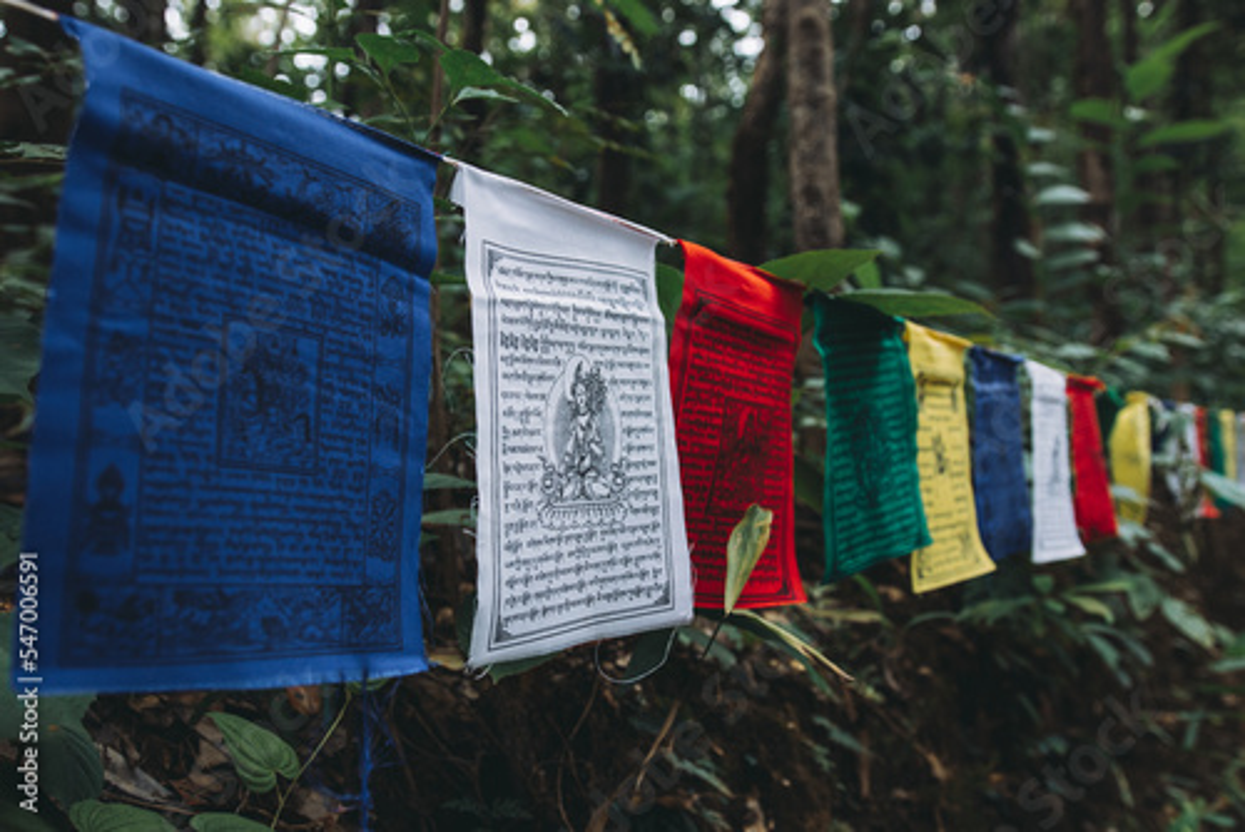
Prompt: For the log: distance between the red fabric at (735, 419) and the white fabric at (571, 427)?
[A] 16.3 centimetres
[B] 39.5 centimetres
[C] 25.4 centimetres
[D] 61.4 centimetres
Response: [A]

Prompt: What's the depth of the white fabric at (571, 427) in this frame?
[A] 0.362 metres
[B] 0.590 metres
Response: [B]

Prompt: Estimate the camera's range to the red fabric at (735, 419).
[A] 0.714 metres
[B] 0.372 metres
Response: [A]

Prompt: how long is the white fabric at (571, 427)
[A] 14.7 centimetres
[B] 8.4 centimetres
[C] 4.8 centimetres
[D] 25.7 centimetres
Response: [D]

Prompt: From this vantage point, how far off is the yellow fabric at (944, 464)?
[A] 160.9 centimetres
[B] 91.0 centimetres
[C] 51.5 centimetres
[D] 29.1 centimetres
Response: [B]

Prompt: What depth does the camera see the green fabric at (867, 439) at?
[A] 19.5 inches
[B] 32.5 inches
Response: [B]

